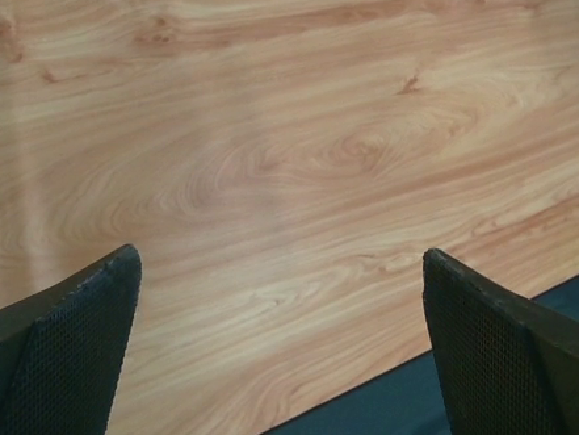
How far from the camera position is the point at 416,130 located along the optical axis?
40.2 cm

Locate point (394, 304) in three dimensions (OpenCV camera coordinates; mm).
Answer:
(80, 66, 395)

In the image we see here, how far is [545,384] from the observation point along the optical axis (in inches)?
3.19

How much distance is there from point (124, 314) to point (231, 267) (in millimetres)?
209

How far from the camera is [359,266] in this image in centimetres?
38.2

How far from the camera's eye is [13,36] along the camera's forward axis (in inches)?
11.31

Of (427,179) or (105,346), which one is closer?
(105,346)

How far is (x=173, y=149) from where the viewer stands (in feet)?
1.069

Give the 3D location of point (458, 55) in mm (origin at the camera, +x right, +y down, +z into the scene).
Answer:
(141, -134, 419)

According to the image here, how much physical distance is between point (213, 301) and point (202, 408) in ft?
0.224

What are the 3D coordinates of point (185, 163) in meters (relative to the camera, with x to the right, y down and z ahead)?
(-0.067, -0.035, 0.329)

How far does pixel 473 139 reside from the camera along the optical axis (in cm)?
42.6

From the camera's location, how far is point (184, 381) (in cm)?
33.1

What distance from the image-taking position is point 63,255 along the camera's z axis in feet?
0.986

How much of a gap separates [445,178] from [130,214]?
0.247 meters

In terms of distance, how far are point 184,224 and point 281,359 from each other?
116 millimetres

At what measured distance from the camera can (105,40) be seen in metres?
0.307

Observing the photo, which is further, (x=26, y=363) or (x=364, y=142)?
(x=364, y=142)

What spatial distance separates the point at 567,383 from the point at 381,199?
31.8cm

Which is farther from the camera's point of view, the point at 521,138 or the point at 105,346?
the point at 521,138

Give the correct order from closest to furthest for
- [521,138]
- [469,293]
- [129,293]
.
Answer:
[469,293]
[129,293]
[521,138]

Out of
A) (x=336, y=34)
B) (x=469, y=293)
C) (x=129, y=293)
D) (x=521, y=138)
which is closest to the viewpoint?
(x=469, y=293)

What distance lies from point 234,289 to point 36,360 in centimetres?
25.8
